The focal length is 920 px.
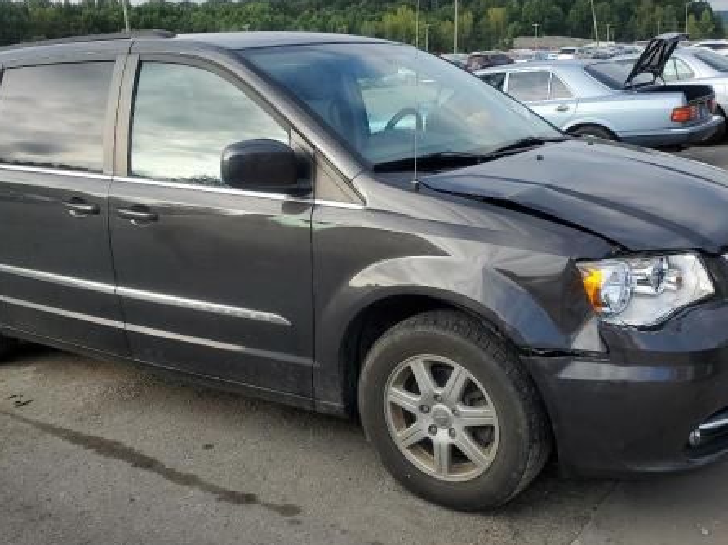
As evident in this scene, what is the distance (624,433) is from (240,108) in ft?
6.48

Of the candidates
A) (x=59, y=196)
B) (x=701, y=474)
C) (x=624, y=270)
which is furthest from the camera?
(x=59, y=196)

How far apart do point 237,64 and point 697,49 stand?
12.5 m

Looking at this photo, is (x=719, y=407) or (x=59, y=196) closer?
(x=719, y=407)

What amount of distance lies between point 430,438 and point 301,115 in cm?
135

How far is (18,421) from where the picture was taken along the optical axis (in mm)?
4479

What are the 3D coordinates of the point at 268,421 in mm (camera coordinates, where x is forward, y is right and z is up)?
(4296, -447, -698)

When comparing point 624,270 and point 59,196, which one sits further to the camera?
point 59,196

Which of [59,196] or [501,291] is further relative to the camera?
[59,196]

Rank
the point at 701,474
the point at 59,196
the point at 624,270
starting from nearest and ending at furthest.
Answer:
the point at 624,270
the point at 701,474
the point at 59,196

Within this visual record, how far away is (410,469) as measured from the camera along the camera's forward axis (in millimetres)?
3439

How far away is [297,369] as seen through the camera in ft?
12.1

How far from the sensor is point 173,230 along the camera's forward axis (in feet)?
12.7

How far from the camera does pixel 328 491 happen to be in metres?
3.62

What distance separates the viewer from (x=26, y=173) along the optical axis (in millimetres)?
4520

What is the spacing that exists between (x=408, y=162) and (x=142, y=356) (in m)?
1.57

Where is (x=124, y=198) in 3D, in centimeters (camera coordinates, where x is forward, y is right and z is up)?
(404, -106, 33)

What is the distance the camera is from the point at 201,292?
3847 mm

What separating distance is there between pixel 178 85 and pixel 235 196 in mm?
662

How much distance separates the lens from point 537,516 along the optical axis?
335 centimetres

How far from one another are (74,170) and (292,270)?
1.40 m

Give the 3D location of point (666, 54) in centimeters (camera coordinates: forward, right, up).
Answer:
(1204, 397, 286)

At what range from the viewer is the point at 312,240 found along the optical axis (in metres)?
3.49
